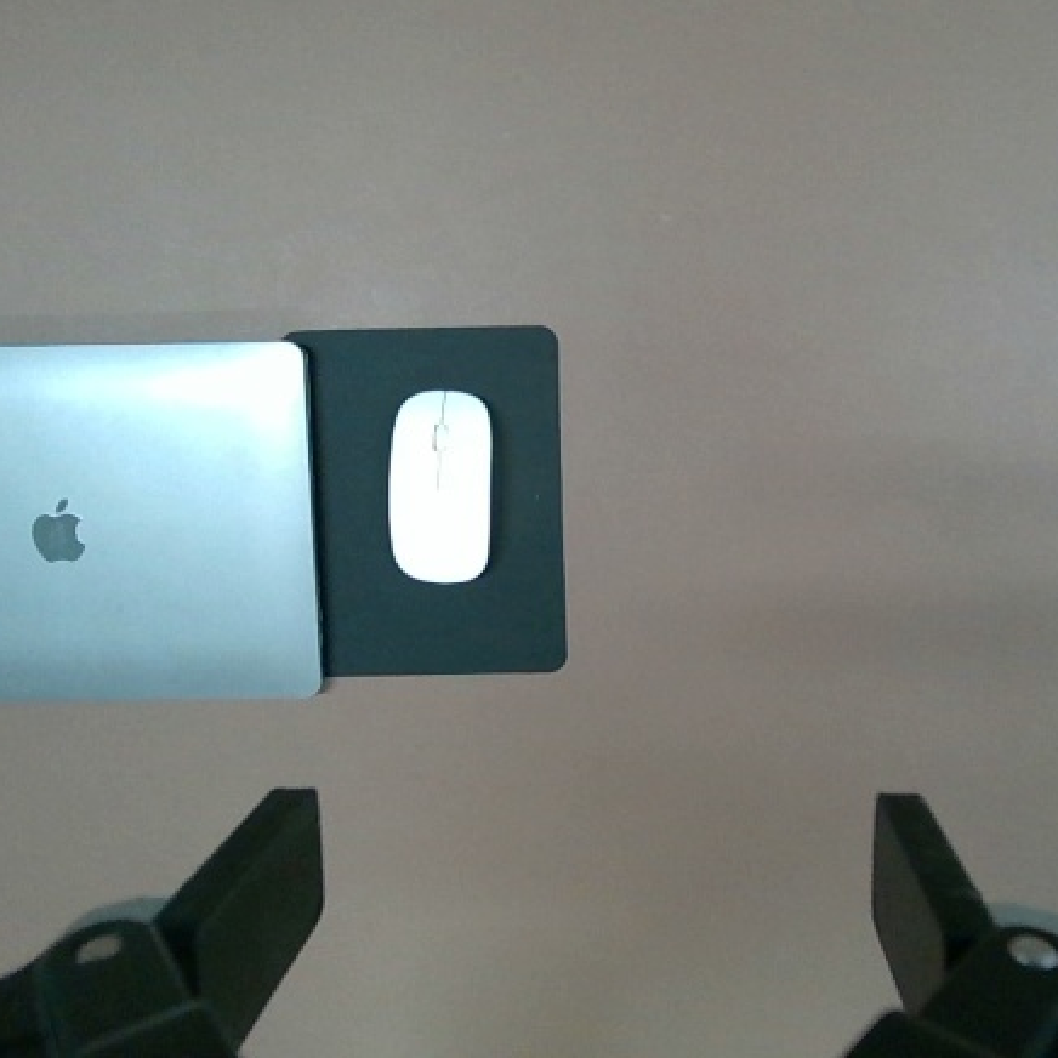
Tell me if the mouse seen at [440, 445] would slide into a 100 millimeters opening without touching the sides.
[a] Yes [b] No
a
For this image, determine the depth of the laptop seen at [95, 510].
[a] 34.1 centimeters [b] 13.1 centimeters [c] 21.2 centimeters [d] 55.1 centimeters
d
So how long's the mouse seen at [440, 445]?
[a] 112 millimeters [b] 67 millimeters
a
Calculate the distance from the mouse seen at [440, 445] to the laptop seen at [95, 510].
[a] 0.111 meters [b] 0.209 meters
b
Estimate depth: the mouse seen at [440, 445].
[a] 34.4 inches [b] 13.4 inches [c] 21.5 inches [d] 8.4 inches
c
